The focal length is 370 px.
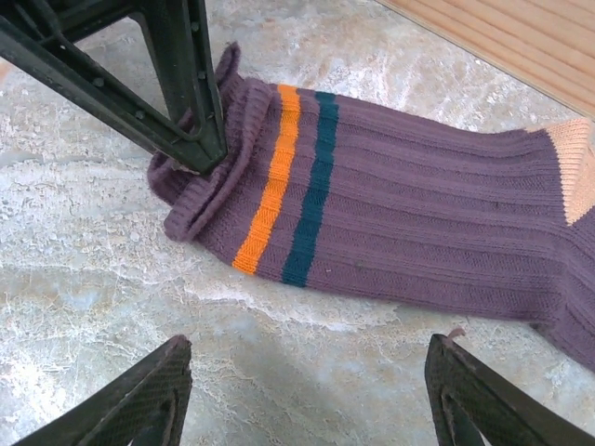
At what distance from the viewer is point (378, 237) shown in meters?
0.145

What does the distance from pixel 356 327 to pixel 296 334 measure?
2.3cm

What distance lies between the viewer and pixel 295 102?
17.2cm

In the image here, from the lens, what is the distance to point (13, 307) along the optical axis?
13.4cm

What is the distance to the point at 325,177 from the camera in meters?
0.155

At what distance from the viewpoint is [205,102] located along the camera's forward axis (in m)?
0.131

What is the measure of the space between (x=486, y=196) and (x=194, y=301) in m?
0.129

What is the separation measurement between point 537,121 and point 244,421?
0.201 meters

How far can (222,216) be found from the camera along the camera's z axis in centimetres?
14.7

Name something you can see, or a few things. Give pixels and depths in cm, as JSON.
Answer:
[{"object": "cuff", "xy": [200, 200], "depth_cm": 14.2}, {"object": "striped sock", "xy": [409, 223], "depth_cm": 14.8}]

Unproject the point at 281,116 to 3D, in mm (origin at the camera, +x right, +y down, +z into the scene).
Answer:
(-9, -50, 170)

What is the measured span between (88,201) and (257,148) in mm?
76

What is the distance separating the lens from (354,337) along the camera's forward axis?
136 millimetres

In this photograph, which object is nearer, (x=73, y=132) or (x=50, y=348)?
(x=50, y=348)

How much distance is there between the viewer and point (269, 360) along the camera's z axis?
13.1 centimetres

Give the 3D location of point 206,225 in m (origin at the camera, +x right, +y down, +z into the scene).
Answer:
(-0.038, 0.001, 0.145)

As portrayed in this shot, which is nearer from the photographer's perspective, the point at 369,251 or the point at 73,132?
the point at 369,251

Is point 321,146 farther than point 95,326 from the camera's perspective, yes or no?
Yes
